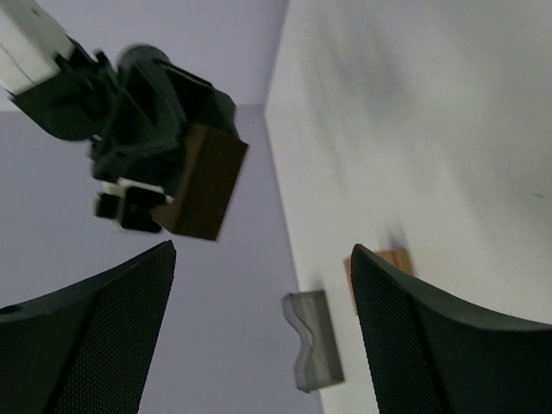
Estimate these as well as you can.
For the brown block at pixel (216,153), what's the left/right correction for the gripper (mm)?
Best guess: 26 mm left.
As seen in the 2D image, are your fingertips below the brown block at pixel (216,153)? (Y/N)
Y.
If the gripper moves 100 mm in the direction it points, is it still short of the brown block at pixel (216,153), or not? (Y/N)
N
